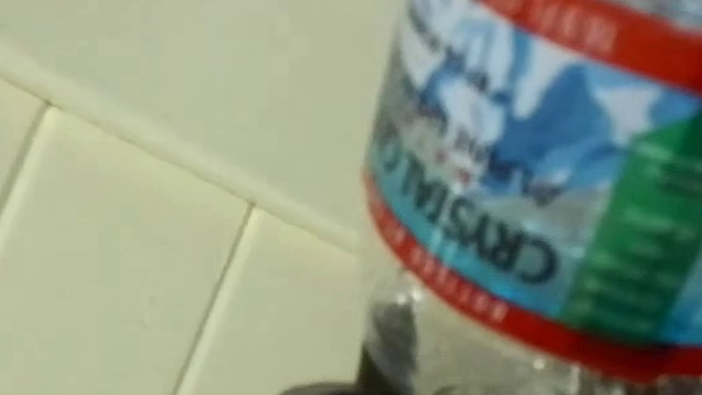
Tell me the distance between pixel (567, 41) and pixel (301, 321).
1. 48.5 centimeters
2. 9.3 centimeters
3. 28.0 centimeters
4. 16.2 centimeters
3.
Which is at a greater distance from the camera, pixel (599, 186) or pixel (301, 321)?
1. pixel (599, 186)
2. pixel (301, 321)
2.
I'd like the distance from the camera to pixel (281, 321).
1. 36.5 centimeters
2. 18.2 centimeters
3. 9.1 centimeters
4. 72.9 centimeters
1.
Looking at this photo, what's the depth of pixel (311, 298)?
1. 17.7 centimeters
2. 8.5 centimeters
3. 77.6 centimeters
4. 37.1 centimeters
4.
So how far away from us is pixel (303, 195) in this picture?
1. 57.0 centimeters
2. 34.9 centimeters
3. 93.2 centimeters
2.
How far into the scene is pixel (333, 369), counting from the camera?
1. 19.9 centimeters
2. 38.1 centimeters
2.
please estimate depth for pixel (567, 41)
1. 21.0 centimeters
2. 10.0 centimeters
2.
